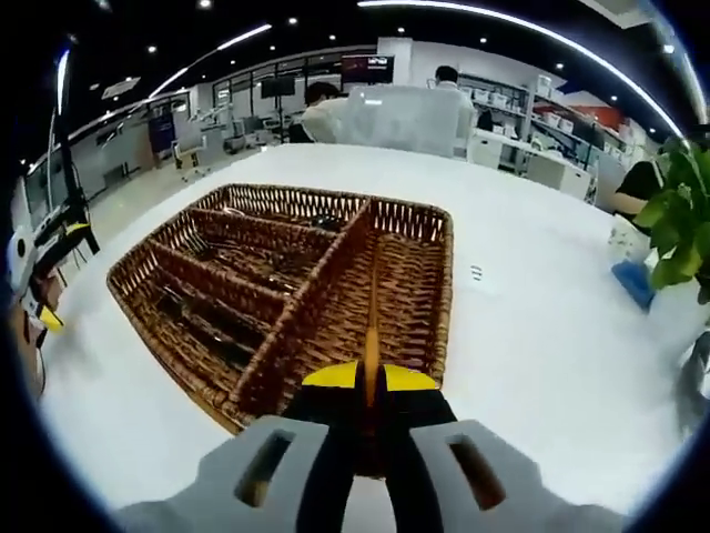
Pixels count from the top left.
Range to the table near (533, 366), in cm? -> 15.6 cm
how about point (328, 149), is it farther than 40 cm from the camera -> yep
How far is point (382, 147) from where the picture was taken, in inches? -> 32.7 in
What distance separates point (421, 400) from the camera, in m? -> 0.076 m
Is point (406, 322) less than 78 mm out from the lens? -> nope
